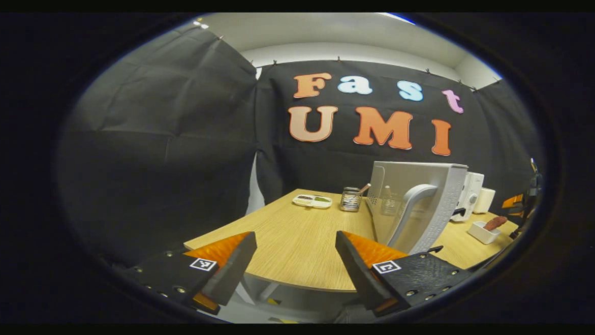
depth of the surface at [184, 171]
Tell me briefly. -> Around 0.643 m.
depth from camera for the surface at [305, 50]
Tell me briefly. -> Close to 1.139 m.
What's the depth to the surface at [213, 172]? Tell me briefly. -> Around 0.825 m.
